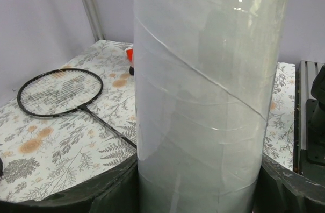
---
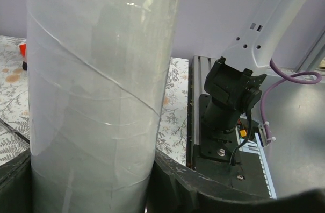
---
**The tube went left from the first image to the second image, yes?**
yes

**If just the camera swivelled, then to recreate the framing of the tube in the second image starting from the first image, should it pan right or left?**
right

